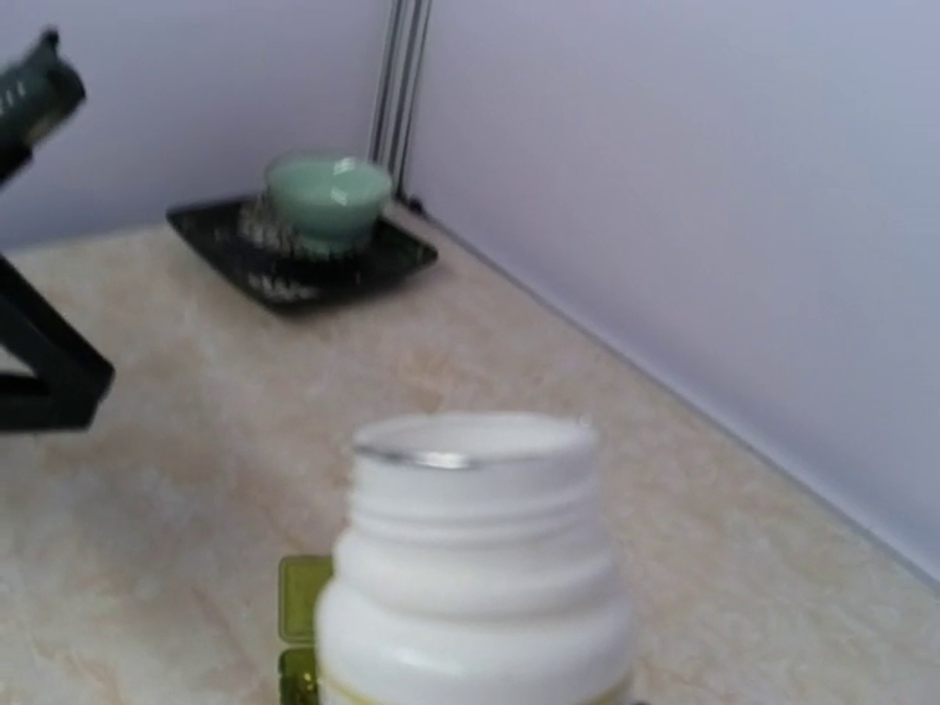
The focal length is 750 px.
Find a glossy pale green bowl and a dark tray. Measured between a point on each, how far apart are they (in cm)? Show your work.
Glossy pale green bowl: at (331, 199), depth ≈ 65.9 cm
Dark tray: at (285, 282), depth ≈ 62.9 cm
Offset across the image ≈ 8.5 cm
Depth offset = 65.9 - 62.9 = 3.0 cm
Distance = sqrt(offset across the image^2 + depth offset^2) = sqrt(8.5^2 + 3.0^2) = 9.0 cm
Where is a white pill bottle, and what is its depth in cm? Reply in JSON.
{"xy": [478, 588], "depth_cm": 6.1}
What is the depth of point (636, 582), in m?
0.433
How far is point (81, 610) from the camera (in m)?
0.342
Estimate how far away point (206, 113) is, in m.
0.713
